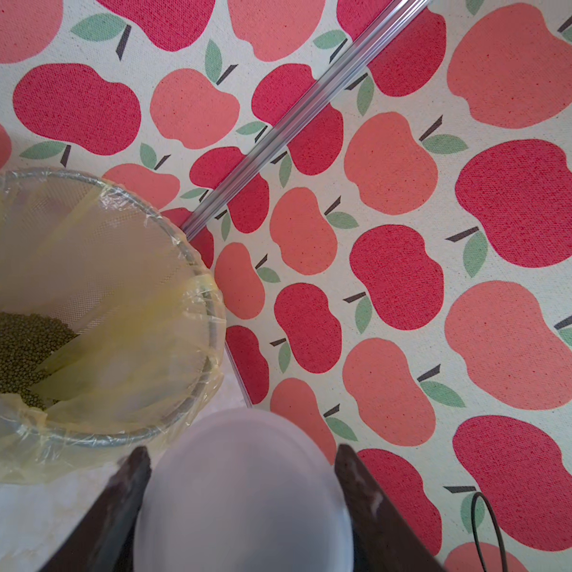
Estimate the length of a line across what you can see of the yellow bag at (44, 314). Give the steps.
Real span ~ 21.3 cm
Edge pixels: (7, 172), (84, 466)
Span in pixels = sqrt((84 - 7)**2 + (466 - 172)**2) = 304 px
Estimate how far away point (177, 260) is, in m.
0.362
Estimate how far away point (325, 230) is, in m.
0.670
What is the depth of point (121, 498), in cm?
7.3
